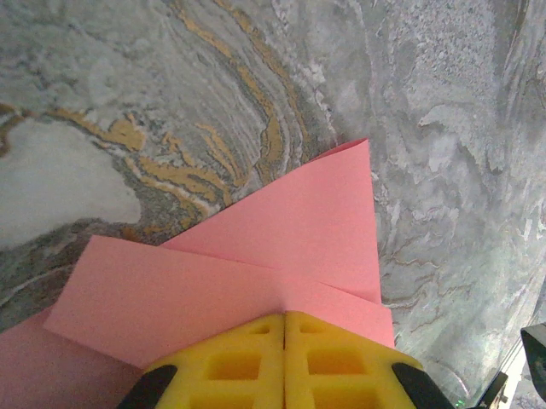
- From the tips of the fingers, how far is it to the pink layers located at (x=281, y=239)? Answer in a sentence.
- The pink layers located at (x=281, y=239) is 29 millimetres away.
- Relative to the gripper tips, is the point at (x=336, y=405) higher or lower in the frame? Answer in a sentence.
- In the frame, the point at (x=336, y=405) appears lower than the gripper tips.
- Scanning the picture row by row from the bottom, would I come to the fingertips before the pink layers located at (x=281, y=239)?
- Yes.
